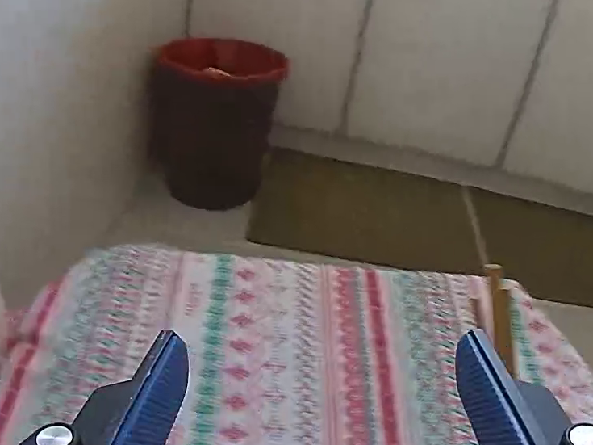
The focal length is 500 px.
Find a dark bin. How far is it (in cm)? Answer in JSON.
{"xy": [215, 90], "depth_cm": 84.2}
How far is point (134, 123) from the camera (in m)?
0.89
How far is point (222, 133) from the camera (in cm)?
91.0
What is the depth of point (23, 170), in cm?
52.9
